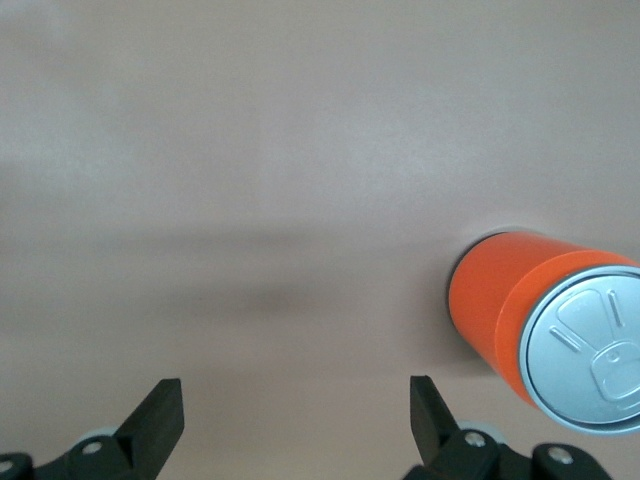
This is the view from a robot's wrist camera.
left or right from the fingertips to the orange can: right
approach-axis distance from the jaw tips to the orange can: 19 centimeters
